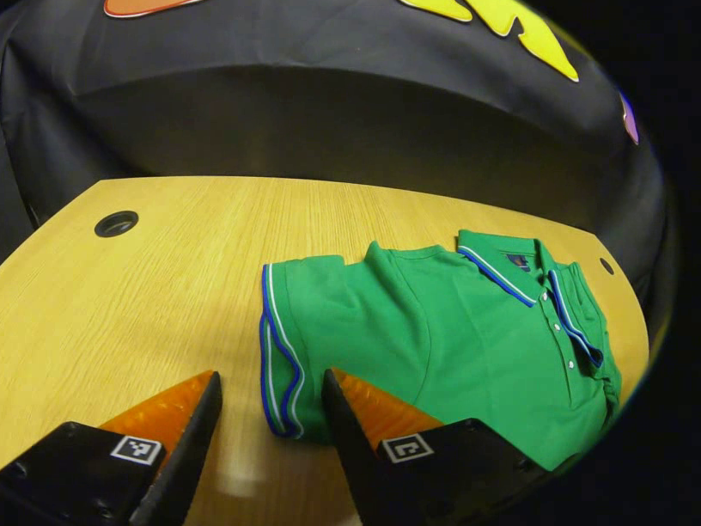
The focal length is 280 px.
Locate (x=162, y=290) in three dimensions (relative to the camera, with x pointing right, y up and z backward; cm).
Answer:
(-13.6, -2.3, -16.7)

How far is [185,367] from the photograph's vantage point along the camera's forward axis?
0.129 m

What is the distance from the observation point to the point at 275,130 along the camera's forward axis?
0.295 meters

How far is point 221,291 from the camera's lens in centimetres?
18.0

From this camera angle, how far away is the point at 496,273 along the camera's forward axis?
0.251 meters

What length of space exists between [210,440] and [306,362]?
0.075 m

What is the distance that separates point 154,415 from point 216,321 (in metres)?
0.090

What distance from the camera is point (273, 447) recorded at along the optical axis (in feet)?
0.357

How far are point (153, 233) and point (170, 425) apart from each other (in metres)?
0.213

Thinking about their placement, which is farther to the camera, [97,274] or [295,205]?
[295,205]

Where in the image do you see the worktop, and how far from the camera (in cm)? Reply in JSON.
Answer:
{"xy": [116, 321], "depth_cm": 13.3}

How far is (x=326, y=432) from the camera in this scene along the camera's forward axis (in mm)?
120

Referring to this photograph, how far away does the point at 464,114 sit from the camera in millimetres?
297

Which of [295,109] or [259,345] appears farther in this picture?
[295,109]

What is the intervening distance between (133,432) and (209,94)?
14.51 inches

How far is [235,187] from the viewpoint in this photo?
308 mm

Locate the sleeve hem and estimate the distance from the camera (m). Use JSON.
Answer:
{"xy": [272, 355], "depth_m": 0.147}

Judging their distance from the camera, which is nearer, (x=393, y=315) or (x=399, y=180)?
(x=393, y=315)

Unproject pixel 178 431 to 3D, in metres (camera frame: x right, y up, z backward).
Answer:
(-0.060, -0.075, -0.071)
